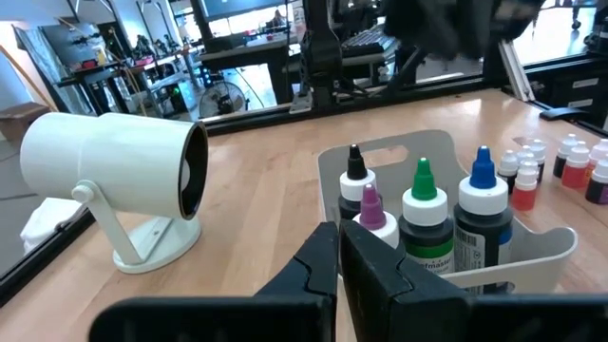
1. In normalised coordinates running from -1 at the right edge to +1 at the left edge, is the tray at pixel (535,262)'s horizontal coordinate negative or positive?
[a] negative
[b] positive
a
2. Scanning this photo from bottom to top, which do you reach first, the blue-topped bottle at pixel (482,212) or the matte white cylinder at pixel (123,151)?
[a] the blue-topped bottle
[b] the matte white cylinder
a
3. Of the two upright gridlines in a rule-of-thirds overlay, which one, right or left, is more distant from the blue-topped bottle at pixel (482,212)?
[a] left
[b] right
a
4. Which side of the blue-topped bottle at pixel (482,212) is the matte white cylinder at pixel (123,151) not on, right or left?
[a] right
[b] left
a
5. Nudging the matte white cylinder at pixel (123,151) so it sits further from the image's vertical centre line means moving it which way, left or right?
[a] right
[b] left
b
6. Which way must the camera pan, left or right, for the tray at pixel (535,262) to arrive at the middle of the frame?
[a] left
[b] right
b
